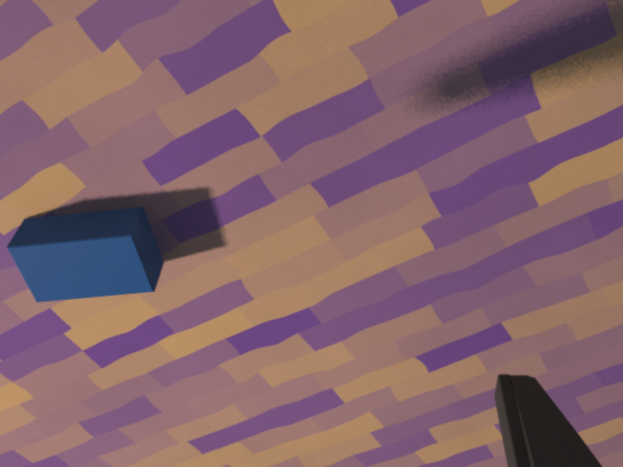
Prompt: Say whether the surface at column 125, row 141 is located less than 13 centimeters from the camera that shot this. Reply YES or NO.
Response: NO

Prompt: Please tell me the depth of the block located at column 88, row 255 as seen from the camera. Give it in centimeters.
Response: 18.1

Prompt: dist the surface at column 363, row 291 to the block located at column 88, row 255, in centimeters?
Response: 7.7

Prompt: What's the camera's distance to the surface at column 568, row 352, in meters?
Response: 0.215

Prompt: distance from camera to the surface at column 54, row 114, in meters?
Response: 0.171

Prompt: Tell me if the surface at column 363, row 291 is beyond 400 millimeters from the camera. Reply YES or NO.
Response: NO

